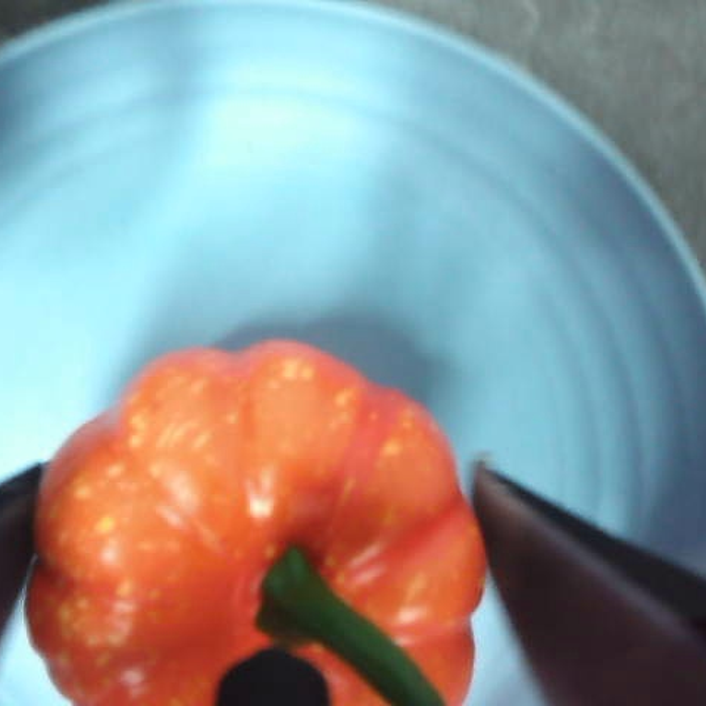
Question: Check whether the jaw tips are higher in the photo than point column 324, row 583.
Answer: yes

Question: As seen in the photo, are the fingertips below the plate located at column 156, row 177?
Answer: yes

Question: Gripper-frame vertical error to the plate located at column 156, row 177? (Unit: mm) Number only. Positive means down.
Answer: -54

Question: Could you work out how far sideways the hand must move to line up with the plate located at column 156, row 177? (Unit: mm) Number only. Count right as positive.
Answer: -25

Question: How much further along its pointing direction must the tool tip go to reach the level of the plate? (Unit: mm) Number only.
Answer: 48

